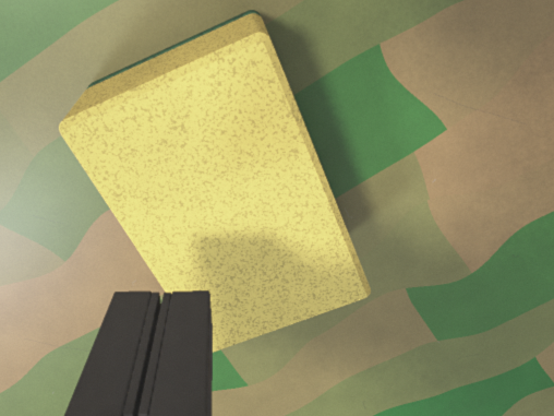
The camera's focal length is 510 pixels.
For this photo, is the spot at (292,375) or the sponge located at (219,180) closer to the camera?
the sponge located at (219,180)
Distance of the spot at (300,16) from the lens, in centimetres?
roughly 16.5 centimetres
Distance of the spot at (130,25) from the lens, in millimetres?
roughly 161 millimetres
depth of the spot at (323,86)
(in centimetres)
roughly 17.8 centimetres
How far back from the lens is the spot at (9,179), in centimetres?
roughly 18.4 centimetres
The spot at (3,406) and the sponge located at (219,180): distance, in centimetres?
roughly 18.3 centimetres
